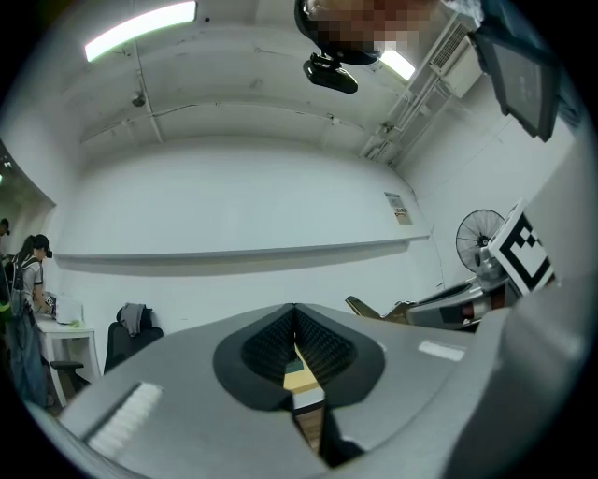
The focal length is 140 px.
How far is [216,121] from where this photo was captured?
141.5cm

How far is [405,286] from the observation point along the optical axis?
61.25 inches

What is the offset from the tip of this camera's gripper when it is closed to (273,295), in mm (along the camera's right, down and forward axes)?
(-221, 435, 1037)

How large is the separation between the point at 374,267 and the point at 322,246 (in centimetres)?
76.2

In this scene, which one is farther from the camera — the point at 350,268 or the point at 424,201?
the point at 424,201

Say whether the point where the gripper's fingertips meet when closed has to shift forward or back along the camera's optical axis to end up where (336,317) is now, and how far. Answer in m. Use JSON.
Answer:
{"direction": "back", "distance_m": 0.024}

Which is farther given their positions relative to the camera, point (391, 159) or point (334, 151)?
point (391, 159)

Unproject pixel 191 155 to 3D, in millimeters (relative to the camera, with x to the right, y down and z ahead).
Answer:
(-1325, -1022, 1348)

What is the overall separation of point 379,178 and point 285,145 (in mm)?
1683

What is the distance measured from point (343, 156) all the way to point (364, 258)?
5.621ft

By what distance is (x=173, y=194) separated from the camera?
1.096 metres

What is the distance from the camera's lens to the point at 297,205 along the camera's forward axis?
140.1cm

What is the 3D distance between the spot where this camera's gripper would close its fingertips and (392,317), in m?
0.152

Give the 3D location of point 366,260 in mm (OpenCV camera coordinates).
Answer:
(814, 265, 1565)

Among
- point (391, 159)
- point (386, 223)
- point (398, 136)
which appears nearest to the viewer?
point (386, 223)

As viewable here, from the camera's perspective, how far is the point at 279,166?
1.598m

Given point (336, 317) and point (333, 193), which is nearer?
point (336, 317)

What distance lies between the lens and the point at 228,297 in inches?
40.97

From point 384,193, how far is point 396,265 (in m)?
1.140

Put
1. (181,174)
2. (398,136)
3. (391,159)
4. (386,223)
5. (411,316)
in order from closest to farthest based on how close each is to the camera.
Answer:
(411,316)
(181,174)
(386,223)
(398,136)
(391,159)

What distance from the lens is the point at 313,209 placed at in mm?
1434

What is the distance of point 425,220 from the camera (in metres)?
2.071

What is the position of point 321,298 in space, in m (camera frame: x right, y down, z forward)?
(0.220, 0.563, 1.235)

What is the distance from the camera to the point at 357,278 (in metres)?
1.428

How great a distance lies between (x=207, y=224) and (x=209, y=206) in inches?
7.47

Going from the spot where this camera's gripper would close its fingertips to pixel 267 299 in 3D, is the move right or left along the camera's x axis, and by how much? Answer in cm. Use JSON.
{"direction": "left", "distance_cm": 26.4}

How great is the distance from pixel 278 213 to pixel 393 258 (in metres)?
1.625
